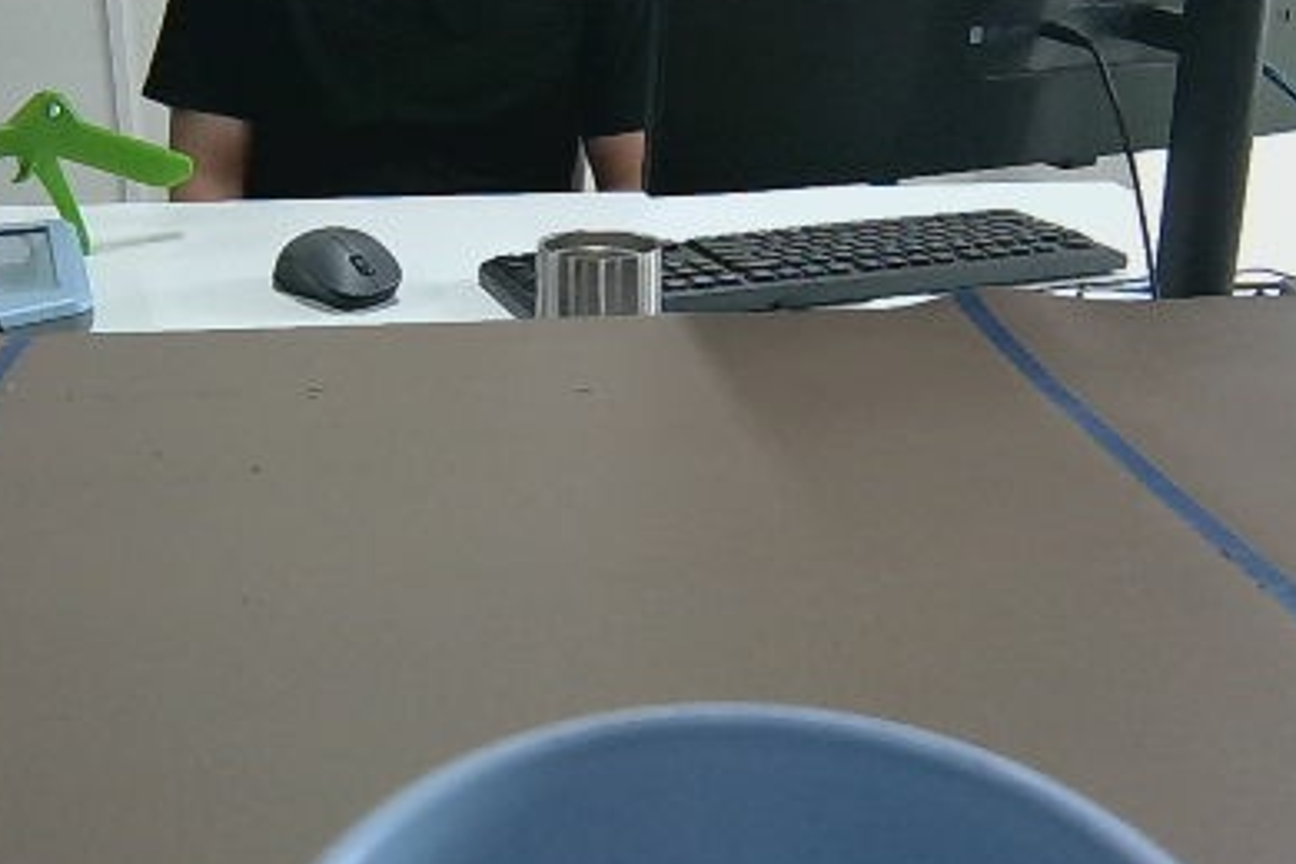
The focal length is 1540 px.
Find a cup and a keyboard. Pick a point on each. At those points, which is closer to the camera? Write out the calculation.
Cup: pixel (593, 270), depth ≈ 69.1 cm
Keyboard: pixel (925, 254), depth ≈ 107.8 cm
Depths: 69.1 < 107.8
Answer: cup
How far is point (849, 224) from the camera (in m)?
1.16
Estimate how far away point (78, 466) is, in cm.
50.3
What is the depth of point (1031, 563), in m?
0.44
